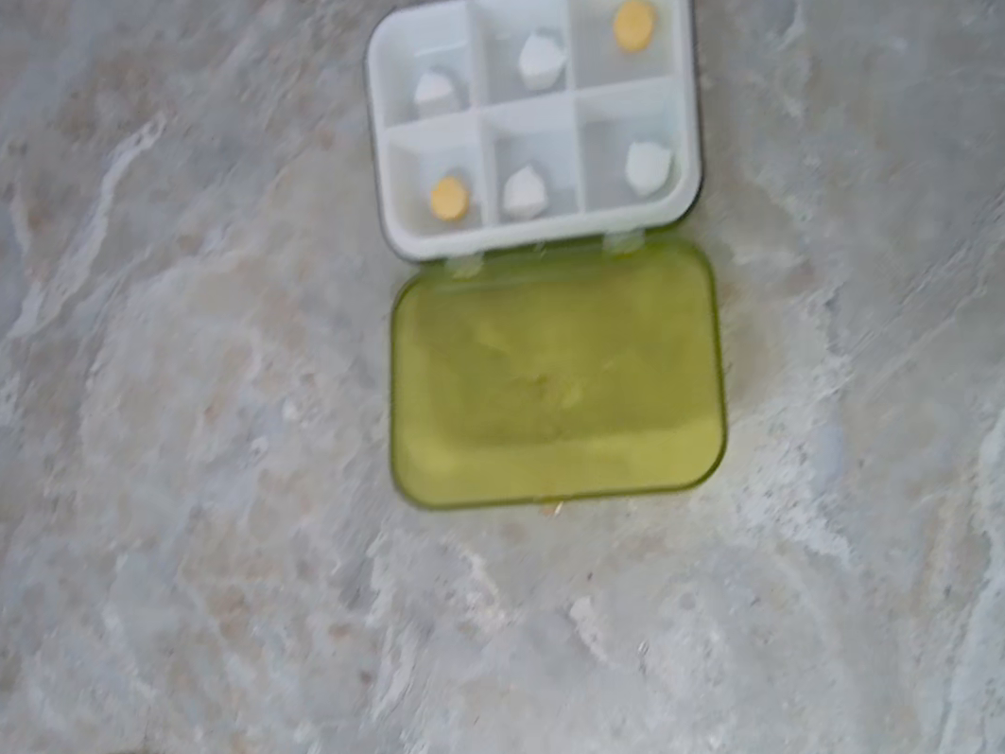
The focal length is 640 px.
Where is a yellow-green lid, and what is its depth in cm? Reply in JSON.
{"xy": [560, 348], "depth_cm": 20.1}
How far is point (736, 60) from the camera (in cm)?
19.8
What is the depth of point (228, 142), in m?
0.223
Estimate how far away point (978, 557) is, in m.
0.193
